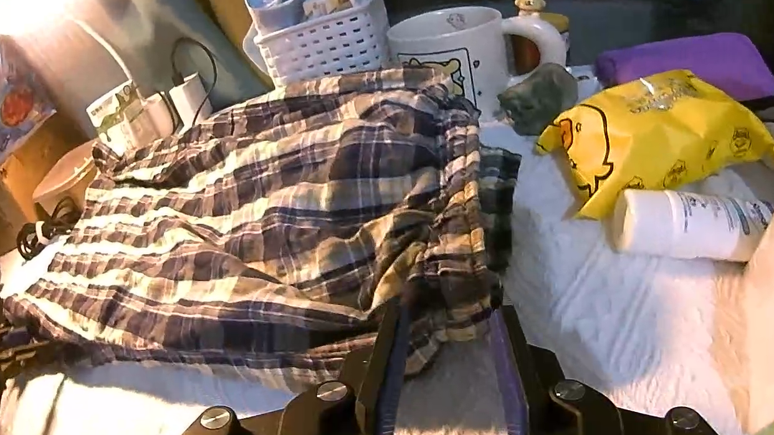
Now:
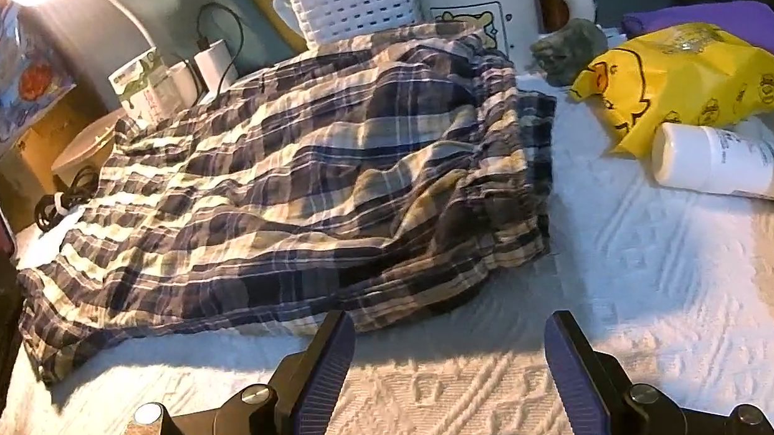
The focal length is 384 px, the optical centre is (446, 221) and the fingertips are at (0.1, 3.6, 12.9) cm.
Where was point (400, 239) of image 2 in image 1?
[368, 313]
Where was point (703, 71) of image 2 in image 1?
[671, 132]
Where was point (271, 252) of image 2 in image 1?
[249, 300]
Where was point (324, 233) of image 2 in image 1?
[298, 290]
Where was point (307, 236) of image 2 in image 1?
[283, 289]
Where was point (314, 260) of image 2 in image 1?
[286, 315]
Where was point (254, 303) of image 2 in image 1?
[229, 346]
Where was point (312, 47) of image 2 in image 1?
[280, 88]
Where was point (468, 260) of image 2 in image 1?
[424, 336]
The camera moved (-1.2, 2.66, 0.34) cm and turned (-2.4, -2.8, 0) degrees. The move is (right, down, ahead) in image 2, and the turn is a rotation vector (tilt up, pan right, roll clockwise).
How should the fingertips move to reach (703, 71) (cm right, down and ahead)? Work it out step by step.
In image 1: (671, 132)
Lens distortion: too large to triangulate
Depth by eye ≈ 15.9 cm
Right of the camera ≈ 13.7 cm
Down from the camera ≈ -8.0 cm
From the fingertips = (right, down, depth) - fingertips = (13.7, -8.0, 15.9) - (0.1, 3.6, 12.9) = (13.6, -11.6, 3.0) cm
Between the fingers? no
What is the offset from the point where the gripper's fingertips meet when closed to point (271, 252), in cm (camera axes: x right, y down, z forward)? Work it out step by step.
In image 1: (249, 300)
Lens distortion: too large to triangulate
Depth by eye ≈ 16.3 cm
Right of the camera ≈ -8.0 cm
Down from the camera ≈ 1.4 cm
From the fingertips = (right, down, depth) - fingertips = (-8.0, 1.4, 16.3) - (0.1, 3.6, 12.9) = (-8.1, -2.2, 3.4) cm
Between the fingers? no
